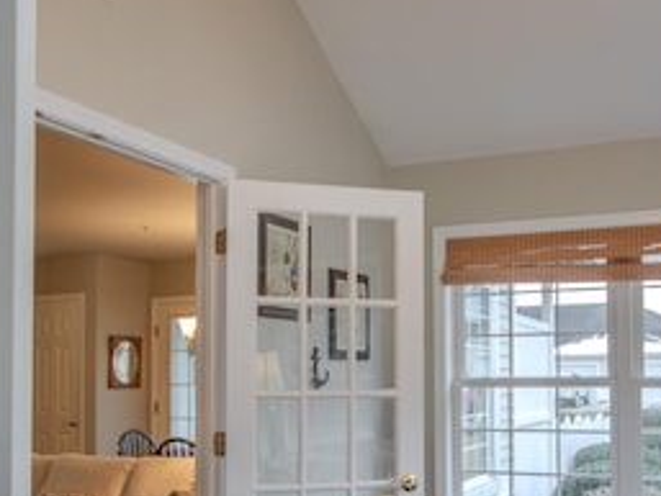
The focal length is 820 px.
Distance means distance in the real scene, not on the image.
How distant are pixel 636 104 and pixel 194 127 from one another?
81.0 inches

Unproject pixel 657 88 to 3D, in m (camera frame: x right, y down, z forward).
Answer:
(1.46, -0.70, 3.64)

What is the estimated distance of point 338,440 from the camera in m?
3.09

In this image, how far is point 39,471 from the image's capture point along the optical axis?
15.6 ft

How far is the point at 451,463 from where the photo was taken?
13.7 ft

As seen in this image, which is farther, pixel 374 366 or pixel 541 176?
pixel 541 176

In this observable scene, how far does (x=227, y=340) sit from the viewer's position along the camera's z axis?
9.77 feet

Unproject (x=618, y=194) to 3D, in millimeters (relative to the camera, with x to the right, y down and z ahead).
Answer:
(1402, -255, 3938)

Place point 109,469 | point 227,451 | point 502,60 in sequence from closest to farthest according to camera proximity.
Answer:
point 227,451 → point 502,60 → point 109,469

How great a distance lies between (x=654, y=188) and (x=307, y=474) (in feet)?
7.07

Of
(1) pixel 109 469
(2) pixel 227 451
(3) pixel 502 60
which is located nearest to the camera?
(2) pixel 227 451

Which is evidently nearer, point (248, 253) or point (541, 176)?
point (248, 253)

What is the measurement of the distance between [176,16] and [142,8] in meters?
0.18

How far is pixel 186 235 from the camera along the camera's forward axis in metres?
6.62

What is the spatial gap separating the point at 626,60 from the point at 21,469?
3.12 m

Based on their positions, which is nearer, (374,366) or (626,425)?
(374,366)

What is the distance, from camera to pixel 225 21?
3.16 metres

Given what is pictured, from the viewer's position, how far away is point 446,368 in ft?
13.9

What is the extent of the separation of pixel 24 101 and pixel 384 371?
2145 millimetres

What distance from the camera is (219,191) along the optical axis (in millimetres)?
3066

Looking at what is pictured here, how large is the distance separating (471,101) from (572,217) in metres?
0.76

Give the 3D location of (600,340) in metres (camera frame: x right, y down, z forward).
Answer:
(1.36, 0.47, 4.01)

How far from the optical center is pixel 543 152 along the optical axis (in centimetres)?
412
